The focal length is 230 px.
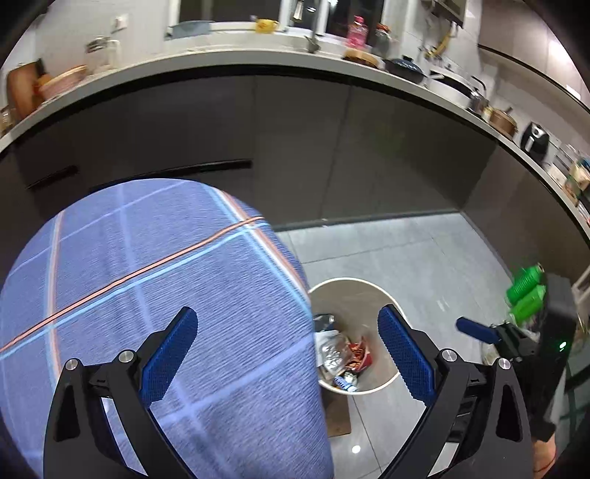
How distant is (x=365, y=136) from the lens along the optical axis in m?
0.803

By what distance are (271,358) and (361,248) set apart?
3.240ft

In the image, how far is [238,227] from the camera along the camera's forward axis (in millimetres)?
290

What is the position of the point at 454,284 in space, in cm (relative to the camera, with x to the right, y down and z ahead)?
(91.1, 20.5, 99.9)

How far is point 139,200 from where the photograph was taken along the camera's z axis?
31.5 centimetres

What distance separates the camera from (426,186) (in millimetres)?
1142

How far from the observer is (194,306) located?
21.2 centimetres

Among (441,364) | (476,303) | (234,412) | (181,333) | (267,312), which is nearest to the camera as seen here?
(441,364)

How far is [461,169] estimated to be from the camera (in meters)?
1.097

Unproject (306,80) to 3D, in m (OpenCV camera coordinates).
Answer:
(0.056, -0.540, 0.586)

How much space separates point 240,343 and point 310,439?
11.1 cm

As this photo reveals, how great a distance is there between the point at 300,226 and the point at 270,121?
1.816 ft

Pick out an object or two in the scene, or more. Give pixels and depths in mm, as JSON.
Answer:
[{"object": "bin", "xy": [384, 295], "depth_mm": 362}, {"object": "pale counter", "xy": [258, 63], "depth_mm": 502}]

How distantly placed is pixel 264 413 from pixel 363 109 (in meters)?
0.913

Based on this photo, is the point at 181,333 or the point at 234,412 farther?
the point at 234,412

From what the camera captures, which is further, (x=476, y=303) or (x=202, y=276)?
(x=476, y=303)

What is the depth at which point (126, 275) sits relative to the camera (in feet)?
0.731

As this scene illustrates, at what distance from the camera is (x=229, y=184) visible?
0.822m
